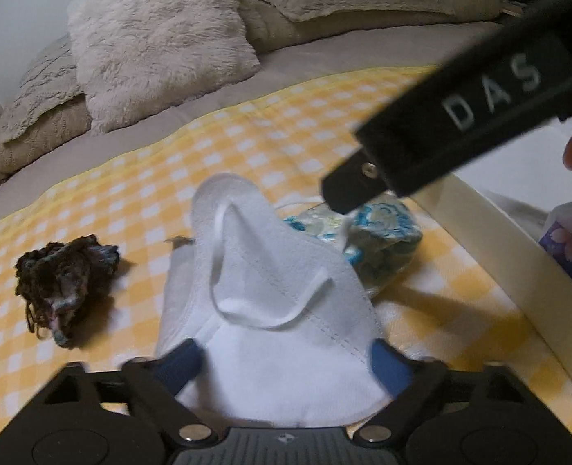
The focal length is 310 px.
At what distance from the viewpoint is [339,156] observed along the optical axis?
28.3 centimetres

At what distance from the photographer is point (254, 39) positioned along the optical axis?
637 millimetres

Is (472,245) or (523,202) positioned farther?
(523,202)

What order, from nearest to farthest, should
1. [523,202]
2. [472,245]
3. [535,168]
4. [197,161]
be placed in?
[472,245] → [523,202] → [535,168] → [197,161]

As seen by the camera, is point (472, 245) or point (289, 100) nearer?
point (472, 245)

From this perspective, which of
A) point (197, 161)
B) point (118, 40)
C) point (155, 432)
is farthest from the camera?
point (118, 40)

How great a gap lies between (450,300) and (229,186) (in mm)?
139

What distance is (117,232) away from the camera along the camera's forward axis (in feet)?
0.861

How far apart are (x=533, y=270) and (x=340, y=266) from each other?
107 mm

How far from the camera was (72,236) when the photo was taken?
27.1 cm

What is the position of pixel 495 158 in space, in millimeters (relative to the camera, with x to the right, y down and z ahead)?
(199, -78, 237)

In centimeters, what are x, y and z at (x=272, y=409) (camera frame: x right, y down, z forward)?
(-0.6, 8.0, 12.2)

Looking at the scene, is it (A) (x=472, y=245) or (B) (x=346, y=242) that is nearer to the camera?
(B) (x=346, y=242)

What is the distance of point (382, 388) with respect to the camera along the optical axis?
123 mm

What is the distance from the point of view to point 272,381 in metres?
0.129

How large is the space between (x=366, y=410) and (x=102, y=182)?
385 millimetres

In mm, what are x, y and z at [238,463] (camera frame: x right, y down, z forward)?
(-9, 43, 45)

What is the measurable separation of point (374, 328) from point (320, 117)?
276mm

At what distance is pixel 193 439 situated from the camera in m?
0.052

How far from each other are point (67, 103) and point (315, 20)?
636 mm

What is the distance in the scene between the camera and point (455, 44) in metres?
0.592

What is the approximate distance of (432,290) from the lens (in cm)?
16.4

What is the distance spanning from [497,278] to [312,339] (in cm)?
12.3
